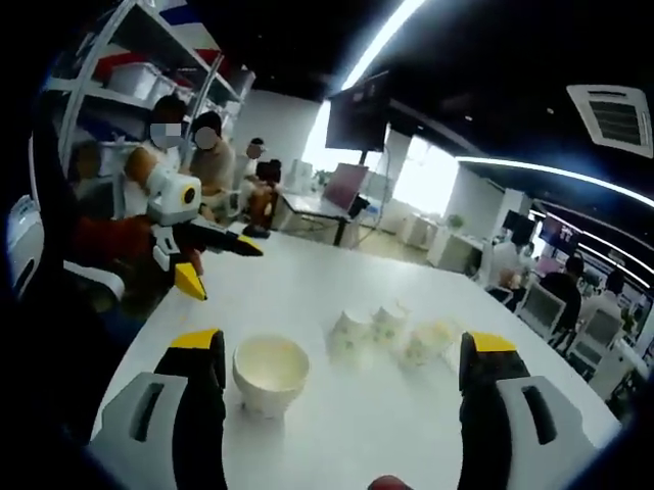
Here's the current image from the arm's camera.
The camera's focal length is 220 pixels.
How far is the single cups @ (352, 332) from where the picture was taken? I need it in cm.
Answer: Depth: 31.4 cm.
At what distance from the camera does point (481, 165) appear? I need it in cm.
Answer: It's about 491.1 cm away.
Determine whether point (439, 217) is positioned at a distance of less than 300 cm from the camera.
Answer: no
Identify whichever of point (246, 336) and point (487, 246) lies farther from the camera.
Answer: It would be point (487, 246).
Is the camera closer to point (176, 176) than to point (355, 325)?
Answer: yes
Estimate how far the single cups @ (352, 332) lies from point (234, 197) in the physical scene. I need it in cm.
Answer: Around 176.6 cm.
